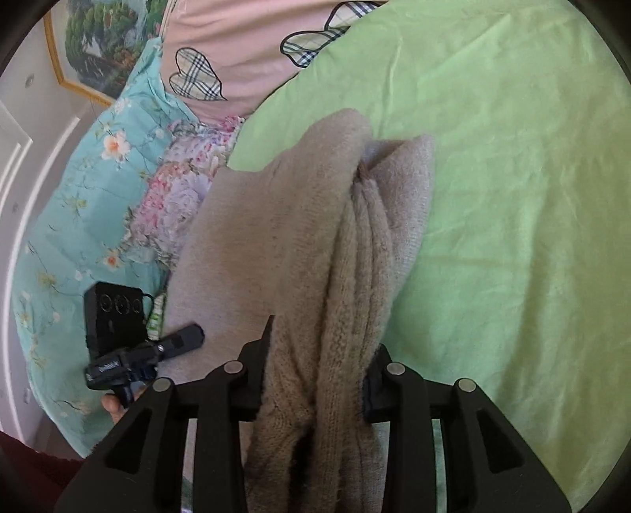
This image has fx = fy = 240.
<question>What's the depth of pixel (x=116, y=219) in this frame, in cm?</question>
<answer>49.2 cm from the camera.</answer>
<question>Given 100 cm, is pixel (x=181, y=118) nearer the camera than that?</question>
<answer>Yes.</answer>
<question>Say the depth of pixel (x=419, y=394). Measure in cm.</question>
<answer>Pixel (x=419, y=394) sits about 6.5 cm away.</answer>
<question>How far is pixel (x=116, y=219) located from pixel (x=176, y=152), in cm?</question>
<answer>Just about 25.4 cm.</answer>
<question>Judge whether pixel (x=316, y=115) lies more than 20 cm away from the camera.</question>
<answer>Yes.</answer>
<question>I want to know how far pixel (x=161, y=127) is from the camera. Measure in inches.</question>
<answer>Close to 21.6 in.</answer>
